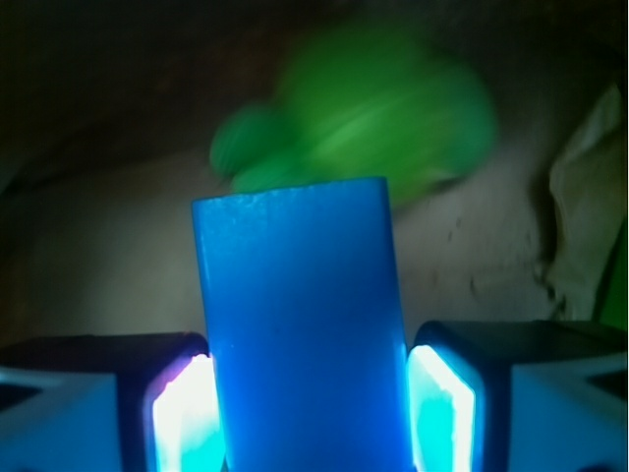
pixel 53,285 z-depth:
4.8 in
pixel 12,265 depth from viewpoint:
4.9 in
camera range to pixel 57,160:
4.9 in
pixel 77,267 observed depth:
4.8 in
